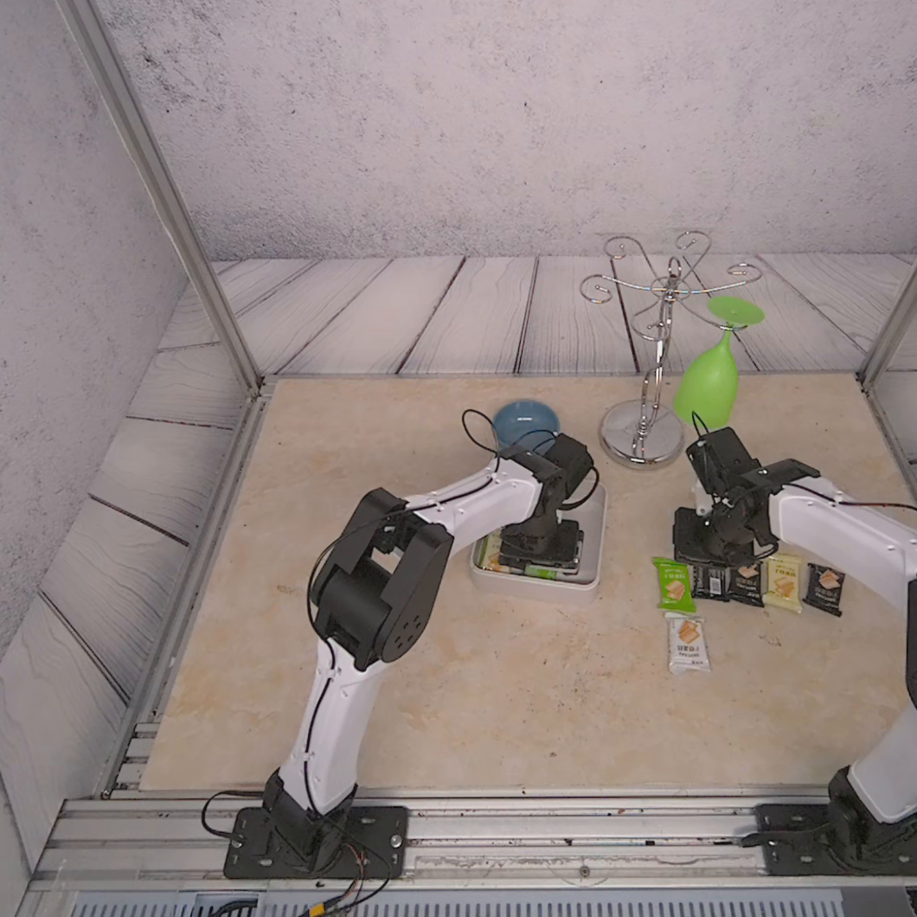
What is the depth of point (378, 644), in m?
0.549
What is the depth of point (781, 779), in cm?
79.3
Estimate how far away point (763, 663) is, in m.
0.890
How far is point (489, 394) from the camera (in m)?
1.225
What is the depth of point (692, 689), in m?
0.868
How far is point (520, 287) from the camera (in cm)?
112.7
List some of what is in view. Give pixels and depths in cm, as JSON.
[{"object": "green cookie packet", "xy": [675, 581], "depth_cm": 94.9}, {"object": "pale yellow cookie packet", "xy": [783, 573], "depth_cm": 95.9}, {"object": "white cookie packet", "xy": [689, 649], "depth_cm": 88.2}, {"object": "chrome wine glass rack", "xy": [647, 433], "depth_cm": 112.6}, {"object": "blue ceramic bowl", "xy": [517, 426], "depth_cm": 112.7}, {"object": "aluminium frame rail", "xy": [627, 836], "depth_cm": 76.0}]
